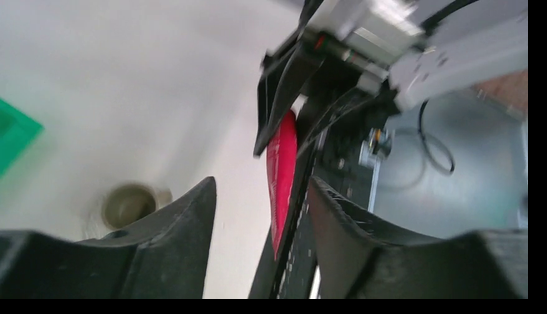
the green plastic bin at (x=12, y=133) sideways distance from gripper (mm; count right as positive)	-323
